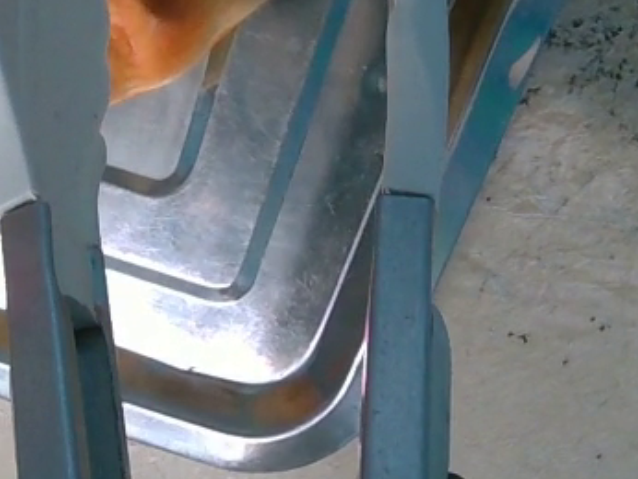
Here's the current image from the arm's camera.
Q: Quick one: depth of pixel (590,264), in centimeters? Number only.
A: 18.7
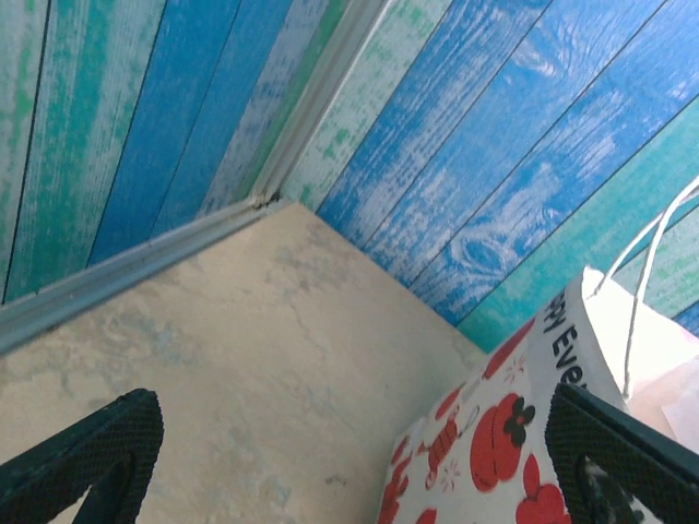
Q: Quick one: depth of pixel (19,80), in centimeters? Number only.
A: 24.6
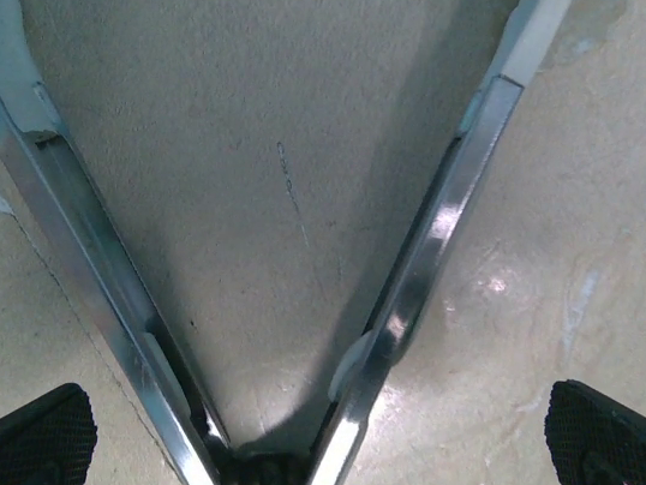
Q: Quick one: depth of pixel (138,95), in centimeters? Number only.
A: 11.5
